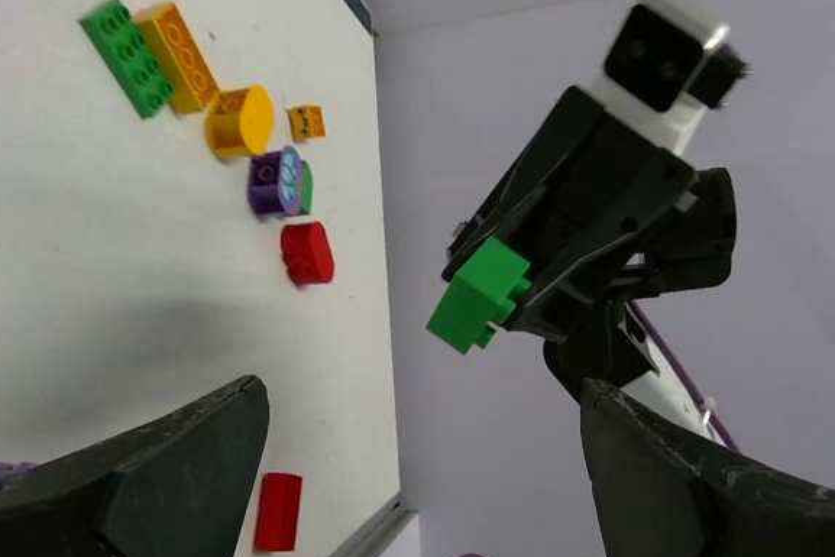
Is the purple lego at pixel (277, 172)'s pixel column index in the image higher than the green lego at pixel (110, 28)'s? yes
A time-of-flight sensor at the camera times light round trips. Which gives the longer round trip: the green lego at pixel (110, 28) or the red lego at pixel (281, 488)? the red lego
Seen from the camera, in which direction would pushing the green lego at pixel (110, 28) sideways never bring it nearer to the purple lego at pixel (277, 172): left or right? left
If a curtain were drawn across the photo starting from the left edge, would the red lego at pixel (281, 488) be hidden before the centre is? yes
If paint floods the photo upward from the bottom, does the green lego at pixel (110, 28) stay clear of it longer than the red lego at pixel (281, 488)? yes
